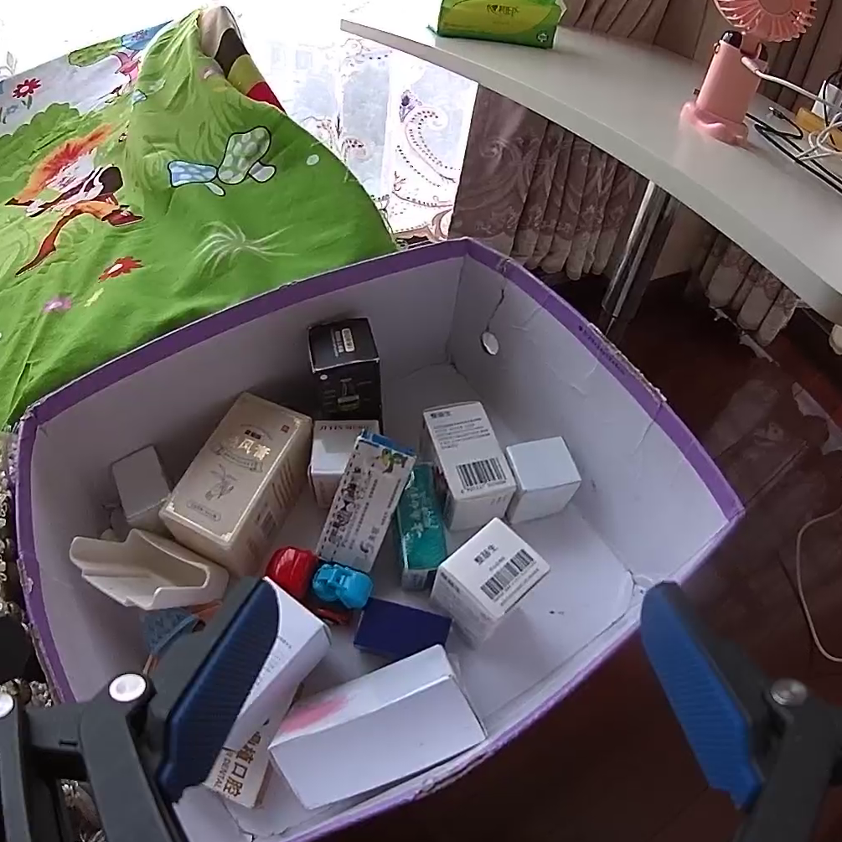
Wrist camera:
Is the black carton seen at column 343, row 356 too wide to grasp if the fingers open to 0.022m? (yes/no)
Answer: yes
Imagine sliding the green tissue pack seen at column 483, row 4 to where the black carton seen at column 343, row 356 is: how far left/right, up/down and forward/back does it go, by the camera's axes? [m]
Answer: left 0.090, then down 0.407, then back 0.110
